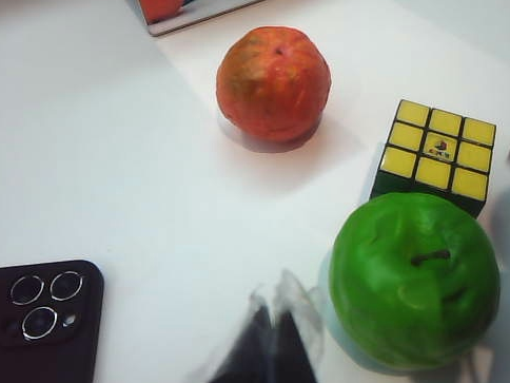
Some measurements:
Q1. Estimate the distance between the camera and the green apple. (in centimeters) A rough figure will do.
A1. Approximately 20 cm.

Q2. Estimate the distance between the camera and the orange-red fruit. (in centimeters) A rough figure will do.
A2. Approximately 28 cm.

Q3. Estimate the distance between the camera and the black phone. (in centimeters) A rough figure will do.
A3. Approximately 24 cm.

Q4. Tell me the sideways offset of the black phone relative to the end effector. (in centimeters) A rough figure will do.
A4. 14 cm left.

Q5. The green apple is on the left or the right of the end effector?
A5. Right.

